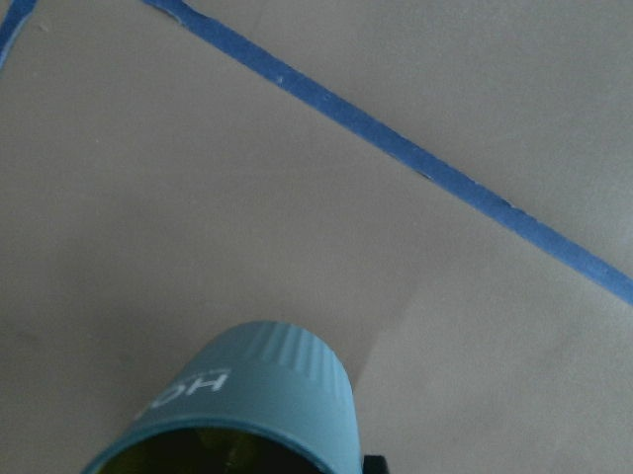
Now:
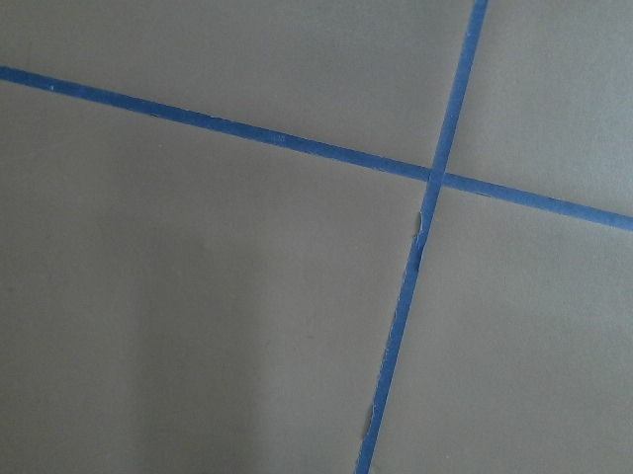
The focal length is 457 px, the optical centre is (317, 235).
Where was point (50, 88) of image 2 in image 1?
[278, 79]
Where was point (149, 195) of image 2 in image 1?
[371, 290]
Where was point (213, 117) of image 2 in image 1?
[513, 206]
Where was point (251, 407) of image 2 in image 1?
out of view
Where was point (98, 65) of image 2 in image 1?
[364, 67]
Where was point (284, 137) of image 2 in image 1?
[608, 272]
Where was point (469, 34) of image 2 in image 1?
out of view
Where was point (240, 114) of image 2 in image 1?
[557, 215]
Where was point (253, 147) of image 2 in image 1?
[555, 272]
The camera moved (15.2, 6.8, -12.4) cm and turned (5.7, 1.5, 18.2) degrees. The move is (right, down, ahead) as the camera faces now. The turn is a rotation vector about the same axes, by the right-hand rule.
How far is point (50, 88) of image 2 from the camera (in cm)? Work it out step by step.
Same point in image 1: (278, 79)
Lens distortion: small
Without the rotation = (278, 79) rotated by (-5.7, -1.5, -18.2) degrees = (229, 148)
Parallax in x = 229 - 50 = 179 px
Pixels from centre = 229 - 317 = -88 px
Depth = (focal length × move right - pixels from centre × move ahead) / parallax = (457 × 15.2 - (-88) × (-12.4)) / 179 = (6946.4 - 1091.2) / 179 = 5855.2 / 179 = 32.7 cm
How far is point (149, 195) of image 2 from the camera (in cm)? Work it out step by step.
Same point in image 1: (371, 290)
Lens distortion: small
Without the rotation = (371, 290) rotated by (-5.7, -1.5, -18.2) degrees = (382, 318)
Parallax in x = 382 - 149 = 233 px
Pixels from centre = 382 - 317 = 65 px
Depth = (focal length × move right - pixels from centre × move ahead) / parallax = (457 × 15.2 - 65 × (-12.4)) / 233 = (6946.4 - (-806)) / 233 = 7752.4 / 233 = 33.3 cm
